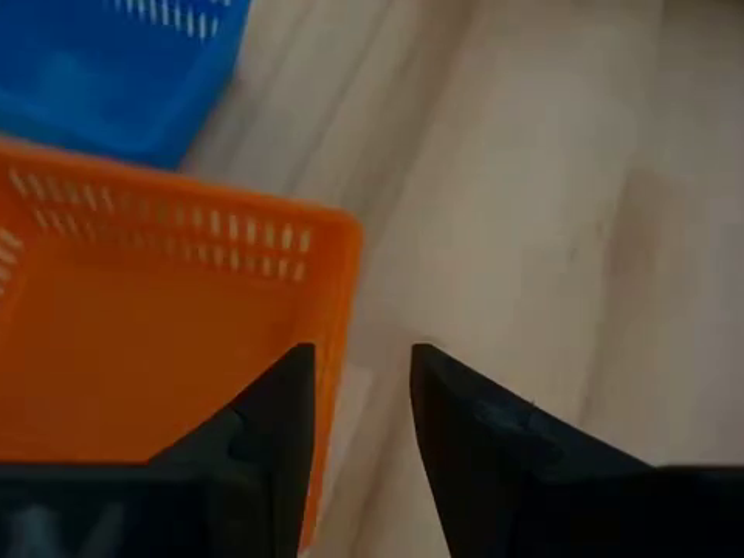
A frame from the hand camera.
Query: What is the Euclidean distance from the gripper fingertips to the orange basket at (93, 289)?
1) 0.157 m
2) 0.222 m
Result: 1)
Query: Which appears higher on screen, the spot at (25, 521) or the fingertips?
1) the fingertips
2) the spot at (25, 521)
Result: 1)
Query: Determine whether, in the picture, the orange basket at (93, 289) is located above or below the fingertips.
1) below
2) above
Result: 2)
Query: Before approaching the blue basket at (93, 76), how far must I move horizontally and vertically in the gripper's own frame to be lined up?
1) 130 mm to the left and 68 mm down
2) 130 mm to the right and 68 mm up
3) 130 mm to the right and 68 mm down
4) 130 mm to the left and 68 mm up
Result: 4)
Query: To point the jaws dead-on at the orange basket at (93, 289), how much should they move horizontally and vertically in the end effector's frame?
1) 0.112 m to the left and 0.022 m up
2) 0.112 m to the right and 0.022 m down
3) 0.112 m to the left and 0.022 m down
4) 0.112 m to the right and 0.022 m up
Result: 3)
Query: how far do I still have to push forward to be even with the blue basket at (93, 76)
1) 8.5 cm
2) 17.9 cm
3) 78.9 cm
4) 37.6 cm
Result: 2)
